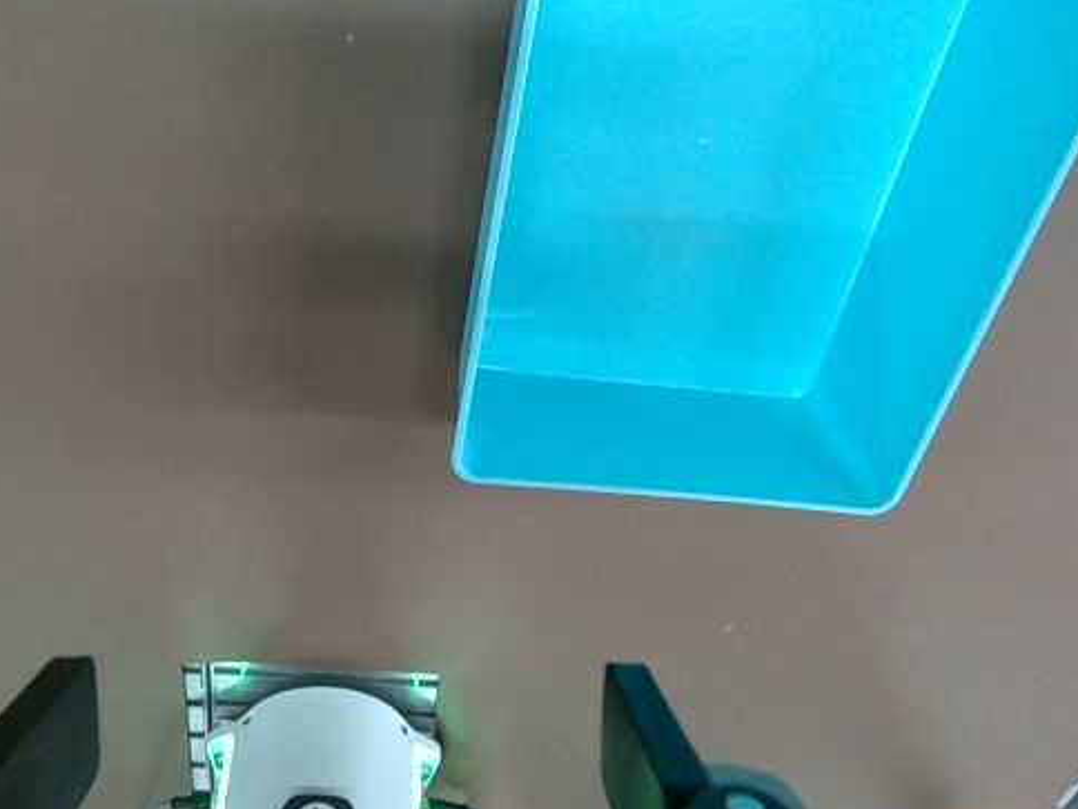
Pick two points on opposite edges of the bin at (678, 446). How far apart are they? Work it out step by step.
True size ~ 24.0 cm
Opposite edges: (496, 134), (1062, 180)
Size in pixels = sqrt((1062 - 496)**2 + (180 - 134)**2) = 568 px
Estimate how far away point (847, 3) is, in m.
0.419
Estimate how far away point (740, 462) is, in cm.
47.6
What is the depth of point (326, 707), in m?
0.643
